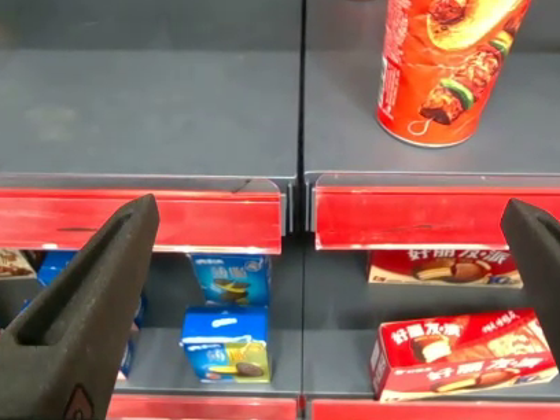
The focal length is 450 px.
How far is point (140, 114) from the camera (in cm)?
30.9
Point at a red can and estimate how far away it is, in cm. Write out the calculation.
Position in the image: (448, 54)
Opposite edges: (382, 53), (503, 64)
Size in the image = √((503 − 382)² + (64 − 53)²) = 121 px
True size ≈ 6.6 cm
Distance from the camera = focal length × true size / size in the image = 450 × 6.6 / 121 = 24.5 cm
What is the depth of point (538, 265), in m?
0.11
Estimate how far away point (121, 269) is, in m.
0.10
